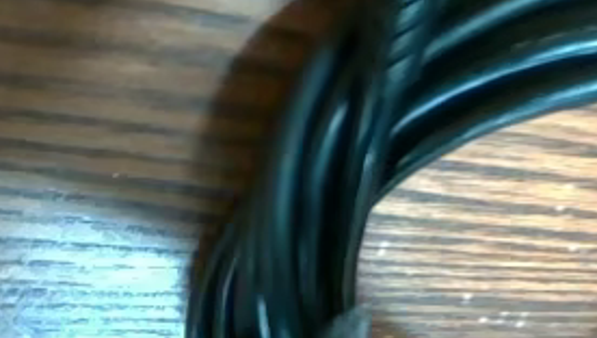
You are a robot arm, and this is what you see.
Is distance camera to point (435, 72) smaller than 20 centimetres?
yes

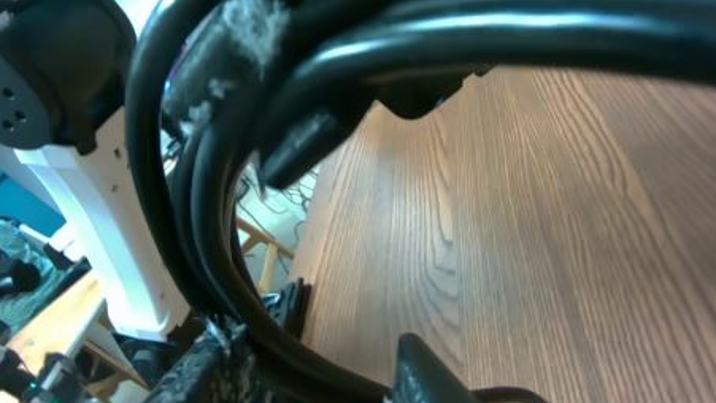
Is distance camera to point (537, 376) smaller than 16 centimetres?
no

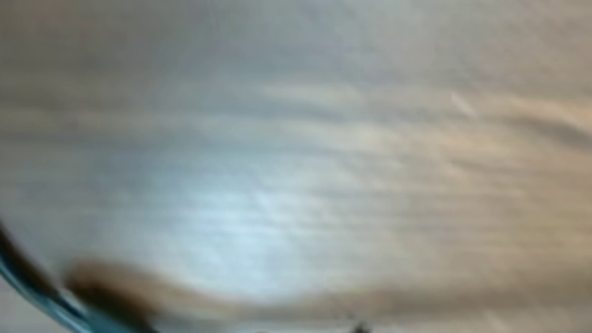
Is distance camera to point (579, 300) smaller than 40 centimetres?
yes

